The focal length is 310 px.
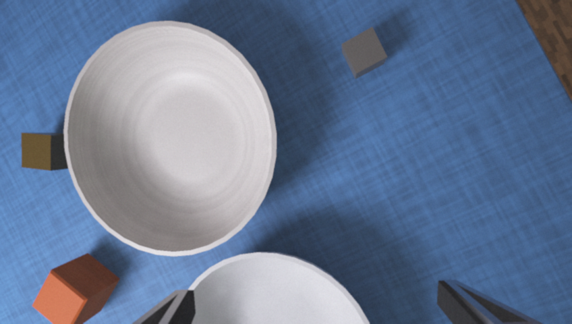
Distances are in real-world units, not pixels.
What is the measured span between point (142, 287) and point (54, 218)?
99 mm

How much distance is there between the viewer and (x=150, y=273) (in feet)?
0.837

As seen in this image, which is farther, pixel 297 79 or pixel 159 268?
pixel 159 268

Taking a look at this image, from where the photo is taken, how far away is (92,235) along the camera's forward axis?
263 mm

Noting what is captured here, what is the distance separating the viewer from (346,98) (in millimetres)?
213

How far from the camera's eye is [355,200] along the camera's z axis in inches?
8.58

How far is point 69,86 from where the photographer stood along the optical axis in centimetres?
25.5

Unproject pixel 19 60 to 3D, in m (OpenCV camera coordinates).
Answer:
(-0.223, -0.085, 0.262)

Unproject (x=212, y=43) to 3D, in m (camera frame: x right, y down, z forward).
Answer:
(-0.047, -0.075, 0.197)

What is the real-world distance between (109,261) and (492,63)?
31.8 centimetres

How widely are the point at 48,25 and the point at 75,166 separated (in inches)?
5.06

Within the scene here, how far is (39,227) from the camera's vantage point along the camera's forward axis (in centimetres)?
27.3

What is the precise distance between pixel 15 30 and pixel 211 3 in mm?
175

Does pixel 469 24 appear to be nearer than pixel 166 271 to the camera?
Yes

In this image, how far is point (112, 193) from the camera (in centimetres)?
22.9

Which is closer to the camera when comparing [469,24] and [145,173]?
[469,24]

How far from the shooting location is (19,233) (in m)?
0.278
